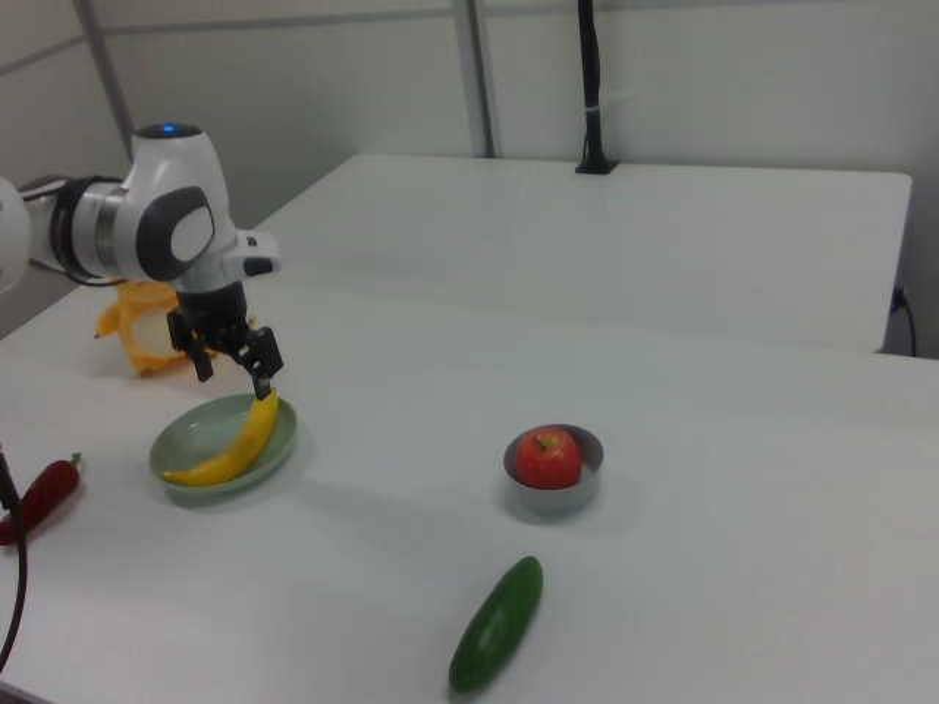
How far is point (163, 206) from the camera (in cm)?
87.4
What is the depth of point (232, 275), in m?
1.00
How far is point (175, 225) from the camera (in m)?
0.87
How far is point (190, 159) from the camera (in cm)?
91.5
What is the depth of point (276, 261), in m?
1.02
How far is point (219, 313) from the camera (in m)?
1.03
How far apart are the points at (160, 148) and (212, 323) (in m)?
0.22
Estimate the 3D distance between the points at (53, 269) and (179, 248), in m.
0.14
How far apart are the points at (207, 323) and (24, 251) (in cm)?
35.1
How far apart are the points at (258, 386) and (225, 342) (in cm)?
7.1
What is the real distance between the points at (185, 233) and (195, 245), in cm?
2.2
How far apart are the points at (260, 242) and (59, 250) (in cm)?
22.1
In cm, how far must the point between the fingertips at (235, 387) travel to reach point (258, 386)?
5.4
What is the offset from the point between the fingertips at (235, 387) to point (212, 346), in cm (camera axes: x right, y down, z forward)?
-1.7, -5.2, -4.5
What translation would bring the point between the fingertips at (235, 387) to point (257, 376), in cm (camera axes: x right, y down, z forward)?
4.2, -1.7, -5.7
